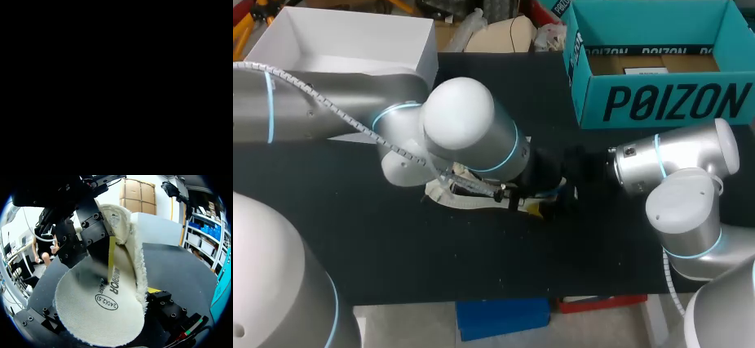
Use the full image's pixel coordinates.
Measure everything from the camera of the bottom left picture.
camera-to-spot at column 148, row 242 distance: 14in
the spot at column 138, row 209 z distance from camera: 48in
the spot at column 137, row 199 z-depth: 43in
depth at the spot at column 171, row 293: 4in
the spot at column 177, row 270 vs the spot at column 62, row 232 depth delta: 4in
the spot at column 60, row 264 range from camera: 7in
